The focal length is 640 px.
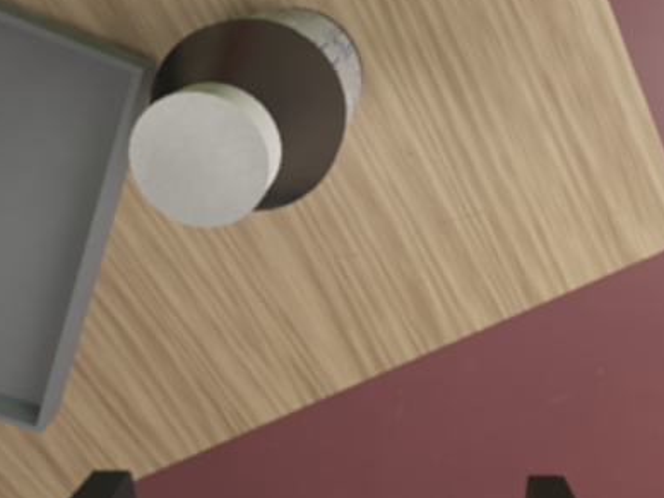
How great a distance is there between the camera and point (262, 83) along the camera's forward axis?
15.4cm

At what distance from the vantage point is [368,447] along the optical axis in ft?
1.129

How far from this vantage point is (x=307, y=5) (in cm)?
25.9

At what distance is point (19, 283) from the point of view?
0.321 meters

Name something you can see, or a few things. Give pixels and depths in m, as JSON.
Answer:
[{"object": "bottle", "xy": [228, 134], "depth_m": 0.137}]

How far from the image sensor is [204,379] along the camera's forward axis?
33.6 cm

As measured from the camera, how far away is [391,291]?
1.006ft

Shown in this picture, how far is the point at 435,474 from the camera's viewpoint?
0.347 meters

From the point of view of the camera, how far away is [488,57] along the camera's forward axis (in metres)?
0.259

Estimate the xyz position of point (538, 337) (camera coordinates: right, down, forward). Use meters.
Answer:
(0.102, 0.044, 0.309)
